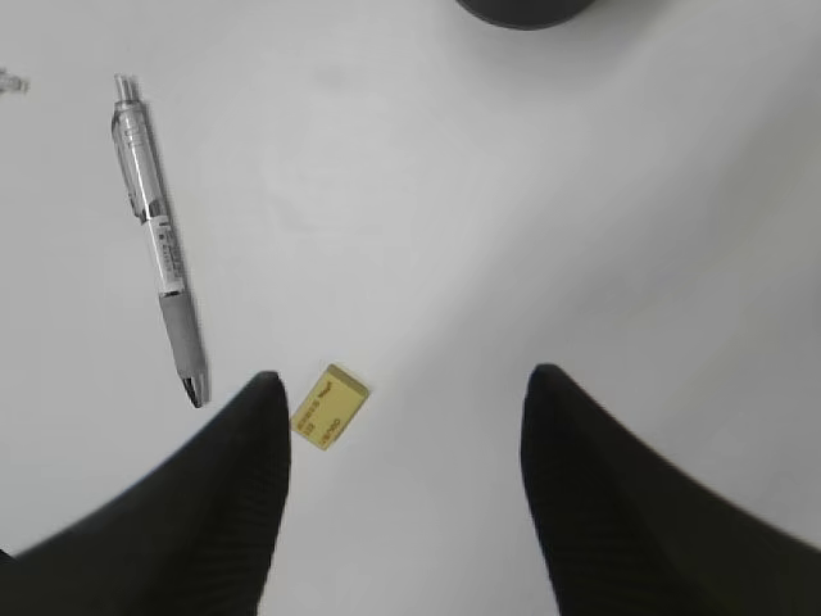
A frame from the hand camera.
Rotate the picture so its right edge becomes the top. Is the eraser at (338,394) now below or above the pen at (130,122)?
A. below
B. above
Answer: B
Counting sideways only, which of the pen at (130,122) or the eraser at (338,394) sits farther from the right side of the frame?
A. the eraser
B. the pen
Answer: B
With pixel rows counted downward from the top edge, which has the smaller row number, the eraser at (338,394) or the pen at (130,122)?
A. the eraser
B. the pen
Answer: B
